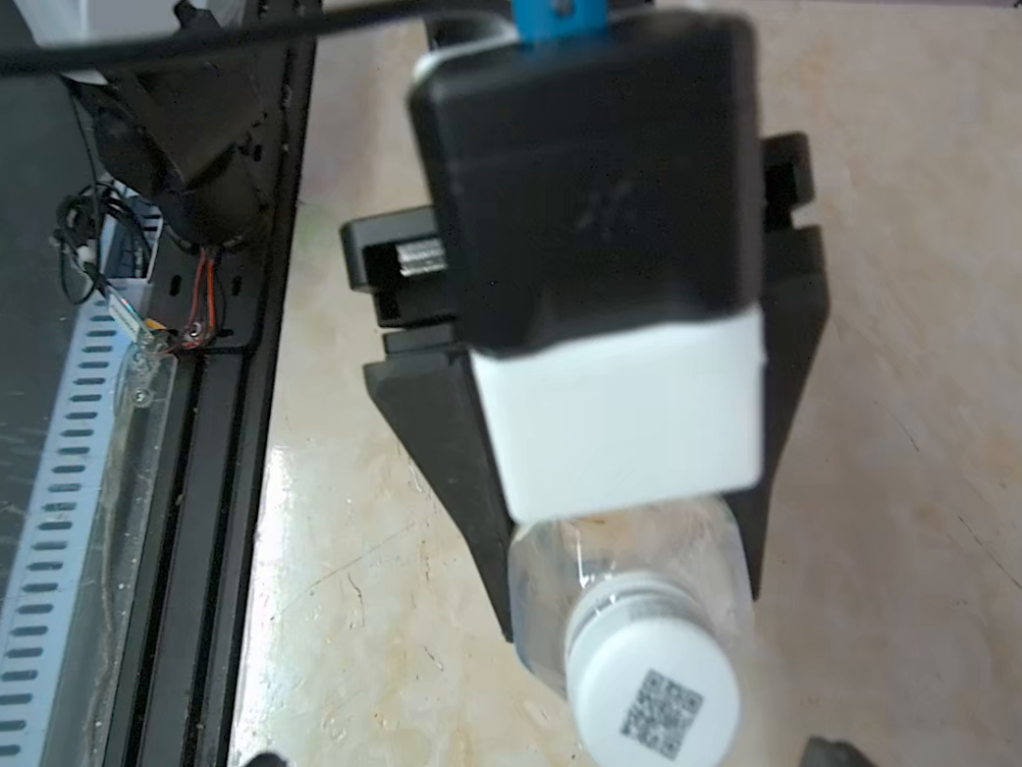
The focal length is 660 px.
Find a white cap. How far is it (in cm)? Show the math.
Pixel: (655, 697)
Opposite edges: (571, 706), (727, 656)
Size in the image = √((727 − 571)² + (706 − 656)²) = 164 px
Physical size ≈ 2.8 cm
Depth = focal length × physical size / size in the image = 660 × 2.8 / 164 = 11.3 cm
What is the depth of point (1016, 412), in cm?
46.3
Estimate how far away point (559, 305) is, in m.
0.064
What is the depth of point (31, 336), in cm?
43.6
